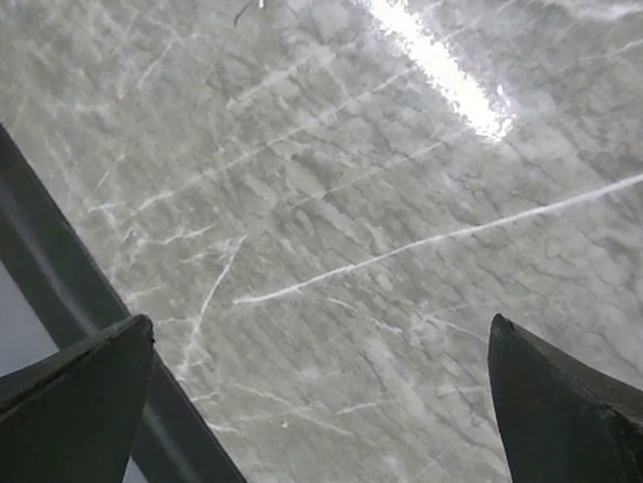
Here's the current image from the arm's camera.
[INFO] true distance the spot at pixel (239,121) to the spot at pixel (371,396): 16.7 cm
[INFO] farthest of the spot at pixel (239,121) and the spot at pixel (478,402): The spot at pixel (239,121)
[INFO] distance from camera to the spot at pixel (256,45): 30.3 cm
[INFO] Euclidean the spot at pixel (25,131)–the spot at pixel (9,67): 4.9 cm
